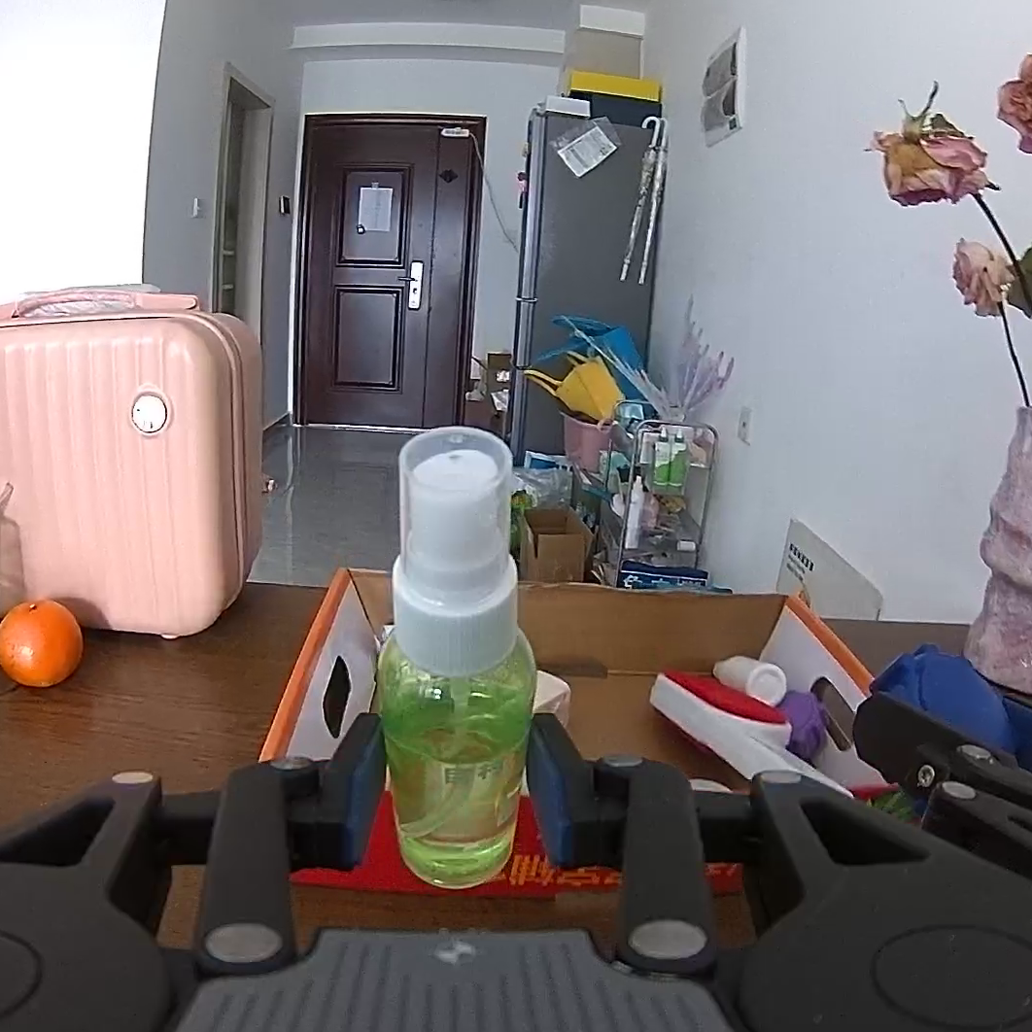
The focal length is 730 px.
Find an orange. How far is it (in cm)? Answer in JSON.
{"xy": [38, 648], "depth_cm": 42.7}
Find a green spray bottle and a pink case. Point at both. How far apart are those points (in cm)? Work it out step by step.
Green spray bottle: at (454, 674), depth ≈ 12.2 cm
Pink case: at (130, 521), depth ≈ 47.4 cm
Gap across the image ≈ 23.3 cm
Depth gap = 47.4 - 12.2 = 35.2 cm
Total distance = √(gap across the image² + depth gap²) = √(23.3² + 35.2²) = 42.2 cm
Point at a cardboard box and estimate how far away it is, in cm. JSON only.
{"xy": [557, 542], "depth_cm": 230.2}
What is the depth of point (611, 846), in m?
0.097
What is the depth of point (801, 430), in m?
1.484
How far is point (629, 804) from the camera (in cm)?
9.2
